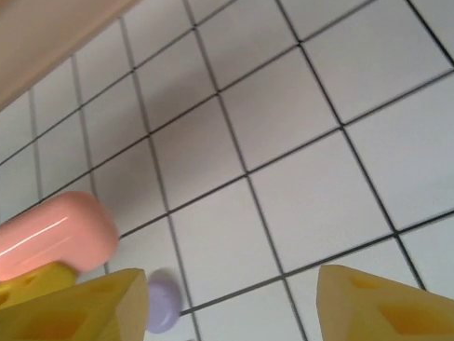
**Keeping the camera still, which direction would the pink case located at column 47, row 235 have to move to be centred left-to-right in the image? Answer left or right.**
right

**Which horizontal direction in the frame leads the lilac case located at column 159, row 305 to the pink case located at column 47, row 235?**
left

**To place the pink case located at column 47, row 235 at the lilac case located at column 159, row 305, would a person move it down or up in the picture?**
down

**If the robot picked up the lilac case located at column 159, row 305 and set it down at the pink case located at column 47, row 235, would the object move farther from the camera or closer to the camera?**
closer

